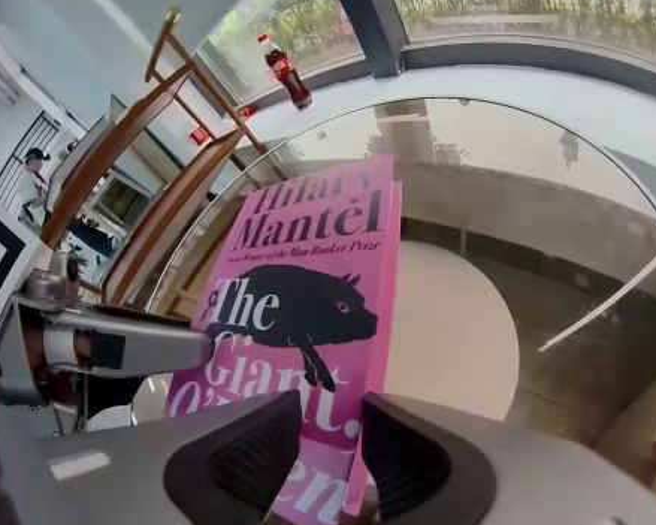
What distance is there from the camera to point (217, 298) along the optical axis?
0.164 meters

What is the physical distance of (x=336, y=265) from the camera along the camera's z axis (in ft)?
0.445

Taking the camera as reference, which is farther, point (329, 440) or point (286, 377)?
point (286, 377)

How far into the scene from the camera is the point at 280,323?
0.436 feet

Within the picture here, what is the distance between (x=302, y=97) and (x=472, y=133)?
22.08 inches

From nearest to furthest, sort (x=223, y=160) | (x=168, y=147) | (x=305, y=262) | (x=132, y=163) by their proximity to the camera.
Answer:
(x=305, y=262) < (x=223, y=160) < (x=168, y=147) < (x=132, y=163)

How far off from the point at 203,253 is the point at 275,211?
264 millimetres

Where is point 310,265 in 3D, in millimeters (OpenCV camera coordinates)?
(-11, 2, 141)

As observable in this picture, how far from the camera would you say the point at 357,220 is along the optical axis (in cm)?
14.3

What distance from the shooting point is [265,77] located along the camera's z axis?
0.863 metres

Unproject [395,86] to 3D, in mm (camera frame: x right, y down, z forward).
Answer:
(158, -421, 456)

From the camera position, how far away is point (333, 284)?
5.19 inches

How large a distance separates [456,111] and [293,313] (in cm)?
30.1

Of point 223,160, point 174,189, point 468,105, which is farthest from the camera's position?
point 174,189

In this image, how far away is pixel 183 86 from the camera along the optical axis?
86.9 cm

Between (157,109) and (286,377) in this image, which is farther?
(157,109)

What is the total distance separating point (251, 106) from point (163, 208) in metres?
0.685

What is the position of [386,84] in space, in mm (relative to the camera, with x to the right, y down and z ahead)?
(143, -446, 481)

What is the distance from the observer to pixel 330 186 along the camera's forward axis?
6.32 inches

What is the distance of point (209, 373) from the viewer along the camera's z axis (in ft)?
0.461

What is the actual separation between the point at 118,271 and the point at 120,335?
682 mm

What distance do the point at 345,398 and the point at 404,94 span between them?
0.553 metres

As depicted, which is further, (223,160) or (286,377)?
(223,160)
